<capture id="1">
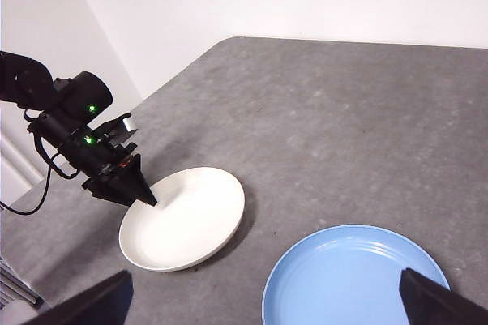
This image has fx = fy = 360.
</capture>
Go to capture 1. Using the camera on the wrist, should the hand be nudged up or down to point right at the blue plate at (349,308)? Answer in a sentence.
In image space, the end effector points at the blue plate at (349,308) after moving down.

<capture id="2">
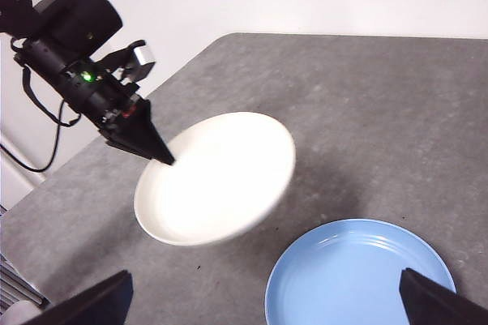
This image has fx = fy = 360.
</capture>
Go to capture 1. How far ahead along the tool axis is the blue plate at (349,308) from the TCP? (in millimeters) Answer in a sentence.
Only counting the approach direction, the blue plate at (349,308) is forward of the fingertip plane by 229 millimeters.

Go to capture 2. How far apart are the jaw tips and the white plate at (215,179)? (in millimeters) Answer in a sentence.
The separation between the fingertips and the white plate at (215,179) measures 318 millimeters.

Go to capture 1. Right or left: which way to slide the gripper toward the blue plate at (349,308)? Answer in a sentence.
Relative to the gripper, the blue plate at (349,308) is on the right.

